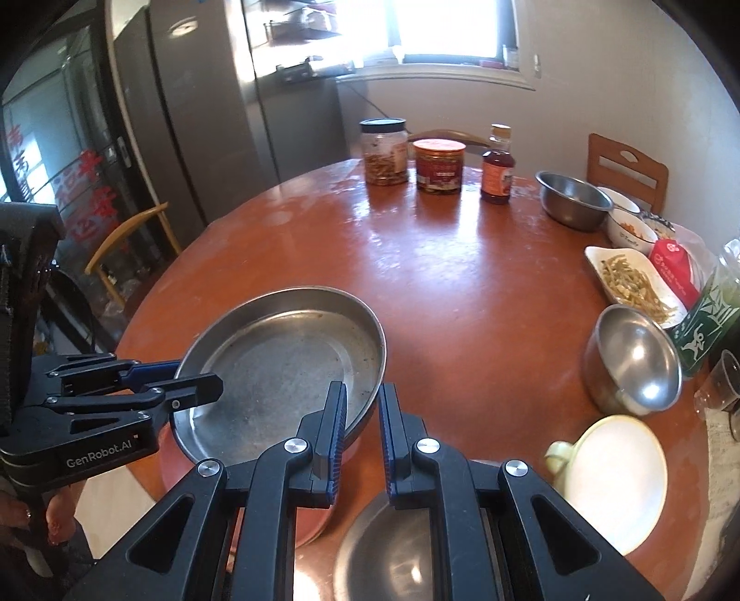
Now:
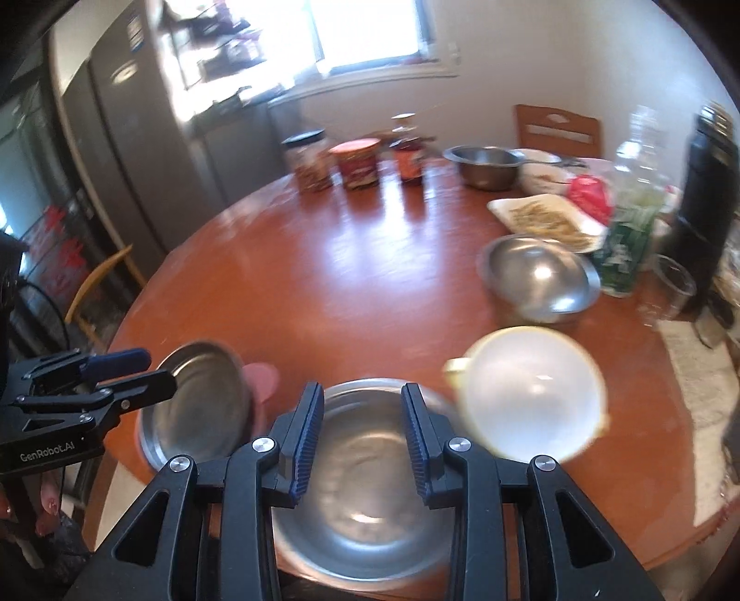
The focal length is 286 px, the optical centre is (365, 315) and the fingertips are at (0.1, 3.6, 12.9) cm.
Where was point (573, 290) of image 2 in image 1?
[660, 377]
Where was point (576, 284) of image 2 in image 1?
[665, 372]
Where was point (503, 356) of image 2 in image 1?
[603, 446]
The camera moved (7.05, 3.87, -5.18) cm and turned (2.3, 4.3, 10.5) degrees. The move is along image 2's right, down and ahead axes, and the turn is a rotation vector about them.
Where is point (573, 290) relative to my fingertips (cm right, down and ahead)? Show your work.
Match in image 1: (660, 377)
Lens distortion: too large to triangulate
Estimated depth ≈ 22.1 cm
Right of the camera ≈ 20.1 cm
Down from the camera ≈ -2.5 cm
From the fingertips = (right, down, depth) − fingertips = (20.1, -2.5, 22.1) − (0.1, 3.6, 12.9) = (20.0, -6.1, 9.2) cm
Between the fingers? no
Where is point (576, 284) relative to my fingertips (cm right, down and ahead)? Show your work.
Match in image 1: (665, 372)
Lens distortion: too large to triangulate
Estimated depth ≈ 21.9 cm
Right of the camera ≈ 20.5 cm
Down from the camera ≈ -3.1 cm
From the fingertips = (right, down, depth) − fingertips = (20.5, -3.1, 21.9) − (0.1, 3.6, 12.9) = (20.4, -6.7, 9.0) cm
Between the fingers? no
